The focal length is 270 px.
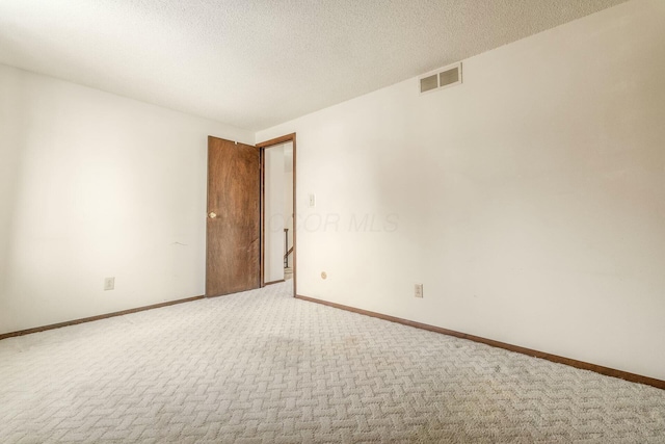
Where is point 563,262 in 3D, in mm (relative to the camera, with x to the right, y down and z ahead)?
(1593, 279, 1874)

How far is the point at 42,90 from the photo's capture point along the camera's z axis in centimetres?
253

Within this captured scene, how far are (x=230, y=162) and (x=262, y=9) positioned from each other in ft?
7.81

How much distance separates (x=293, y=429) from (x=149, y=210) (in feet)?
9.77

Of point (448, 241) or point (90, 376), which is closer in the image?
point (90, 376)

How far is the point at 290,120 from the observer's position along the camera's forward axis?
376 cm

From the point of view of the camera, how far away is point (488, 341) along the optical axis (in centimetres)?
215

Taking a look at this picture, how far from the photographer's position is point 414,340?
2.25 meters

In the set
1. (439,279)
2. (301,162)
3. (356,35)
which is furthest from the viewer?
(301,162)

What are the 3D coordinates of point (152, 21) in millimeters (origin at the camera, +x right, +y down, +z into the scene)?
(-1238, -1377, 1867)

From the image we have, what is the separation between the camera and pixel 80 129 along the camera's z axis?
2732mm

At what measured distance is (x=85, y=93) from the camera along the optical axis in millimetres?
2771

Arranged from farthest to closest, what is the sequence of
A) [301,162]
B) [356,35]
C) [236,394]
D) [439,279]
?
1. [301,162]
2. [439,279]
3. [356,35]
4. [236,394]

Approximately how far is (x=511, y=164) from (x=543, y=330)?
1.22 metres

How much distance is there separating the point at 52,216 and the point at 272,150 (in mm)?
2777

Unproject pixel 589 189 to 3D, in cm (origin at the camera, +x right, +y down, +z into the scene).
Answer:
(170, -21, 180)

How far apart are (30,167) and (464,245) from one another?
3.91m

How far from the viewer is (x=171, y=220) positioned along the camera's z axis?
3.40 meters

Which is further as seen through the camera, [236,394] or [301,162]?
[301,162]

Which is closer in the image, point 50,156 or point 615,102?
point 615,102

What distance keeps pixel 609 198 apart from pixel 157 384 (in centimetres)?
304

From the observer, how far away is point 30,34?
1995 millimetres

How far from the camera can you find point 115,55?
2.25 metres
